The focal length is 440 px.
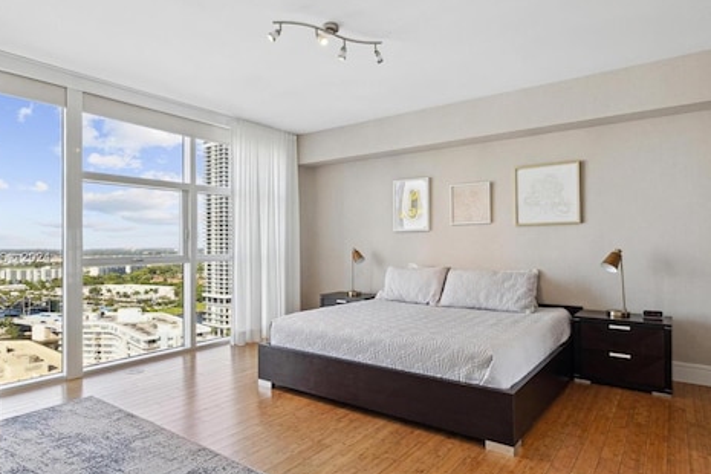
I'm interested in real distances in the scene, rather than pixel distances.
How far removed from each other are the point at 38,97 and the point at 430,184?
3899 millimetres

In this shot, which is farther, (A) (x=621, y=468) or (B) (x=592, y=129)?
(B) (x=592, y=129)

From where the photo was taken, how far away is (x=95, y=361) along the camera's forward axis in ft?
13.7

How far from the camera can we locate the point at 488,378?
2.58m

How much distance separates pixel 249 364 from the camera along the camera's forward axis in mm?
4416

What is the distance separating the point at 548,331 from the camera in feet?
11.0

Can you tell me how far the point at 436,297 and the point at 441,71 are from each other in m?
2.15

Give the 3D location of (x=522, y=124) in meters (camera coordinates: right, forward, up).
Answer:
(1.57, 4.28, 1.06)

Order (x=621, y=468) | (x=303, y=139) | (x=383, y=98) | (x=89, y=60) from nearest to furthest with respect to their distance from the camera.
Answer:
(x=621, y=468), (x=89, y=60), (x=383, y=98), (x=303, y=139)

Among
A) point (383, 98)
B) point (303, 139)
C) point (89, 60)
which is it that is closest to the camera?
point (89, 60)

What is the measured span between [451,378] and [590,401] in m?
1.41

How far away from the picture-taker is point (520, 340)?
9.49 feet

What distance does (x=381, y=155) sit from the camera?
550cm

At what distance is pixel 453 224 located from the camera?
5.01 meters

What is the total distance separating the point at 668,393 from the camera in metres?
3.45

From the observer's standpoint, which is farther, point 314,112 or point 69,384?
point 314,112

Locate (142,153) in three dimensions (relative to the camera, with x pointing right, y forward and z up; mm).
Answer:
(-2262, 4673, 877)

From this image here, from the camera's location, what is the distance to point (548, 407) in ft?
10.5

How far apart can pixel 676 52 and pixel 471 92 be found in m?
1.59

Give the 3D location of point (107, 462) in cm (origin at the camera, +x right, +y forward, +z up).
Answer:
(-138, 237, -126)

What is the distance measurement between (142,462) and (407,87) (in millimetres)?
3693

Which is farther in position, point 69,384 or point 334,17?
point 69,384

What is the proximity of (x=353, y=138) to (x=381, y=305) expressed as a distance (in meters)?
2.18
